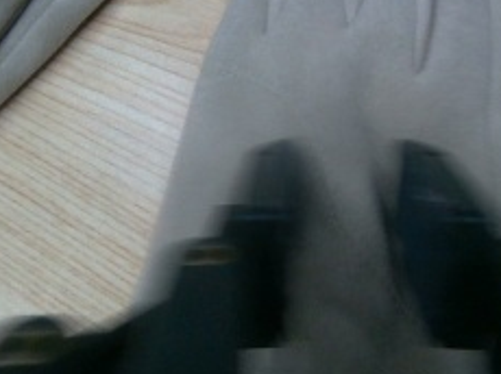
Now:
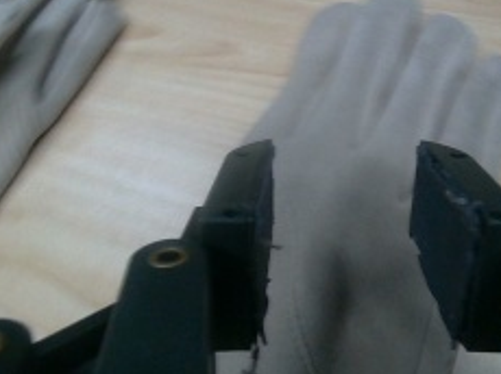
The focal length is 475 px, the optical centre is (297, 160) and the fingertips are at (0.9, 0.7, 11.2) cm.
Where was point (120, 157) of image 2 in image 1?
[74, 170]
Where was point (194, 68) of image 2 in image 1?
[200, 55]
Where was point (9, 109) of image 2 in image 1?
out of view
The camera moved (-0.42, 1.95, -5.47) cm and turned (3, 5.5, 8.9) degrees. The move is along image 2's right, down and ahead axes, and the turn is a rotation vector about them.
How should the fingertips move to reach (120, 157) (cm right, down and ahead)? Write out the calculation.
In image 1: (74, 170)
Lens distortion: small
Corrected for the turn = (74, 170) rotated by (-3, -5.5, -8.9) degrees = (21, 236)
Disparity in x = 21 - 120 = -99 px
Pixels from centre = 21 - 297 = -276 px
Depth = (focal length * move right - pixels from centre * move ahead) / disparity = (475 * (-0.42) - (-276) * (-5.47)) / (-99) = (-199.5 - 1509.72) / (-99) = -1709.22 / (-99) = 17.3 cm
Right of the camera = (x - centre x) * depth / focal length = (120 - 297) * 17.3 / 475 = -6.4 cm
Down from the camera = (y - centre y) * depth / focal length = (157 - 160) * 17.3 / 475 = -0.1 cm
From the fingertips = (right, down, depth) - fingertips = (-6.4, -0.1, 17.3) - (0.9, 0.7, 11.2) = (-7.3, -0.8, 6.1) cm
Would the fingertips close on that exact spot? no
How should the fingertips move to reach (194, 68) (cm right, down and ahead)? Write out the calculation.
In image 1: (200, 55)
Lens distortion: small
Corrected for the turn = (200, 55) rotated by (-3, -5.5, -8.9) degrees = (139, 98)
Disparity in x = 139 - 194 = -55 px
Pixels from centre = 139 - 297 = -158 px
Depth = (focal length * move right - pixels from centre * move ahead) / disparity = (475 * (-0.42) - (-158) * (-5.47)) / (-55) = (-199.5 - 864.26) / (-55) = -1063.76 / (-55) = 19.3 cm
Right of the camera = (x - centre x) * depth / focal length = (194 - 297) * 19.3 / 475 = -4.2 cm
Down from the camera = (y - centre y) * depth / focal length = (68 - 160) * 19.3 / 475 = -3.7 cm
From the fingertips = (right, down, depth) - fingertips = (-4.2, -3.7, 19.3) - (0.9, 0.7, 11.2) = (-5.1, -4.4, 8.1) cm
Would the fingertips close on that exact spot? no
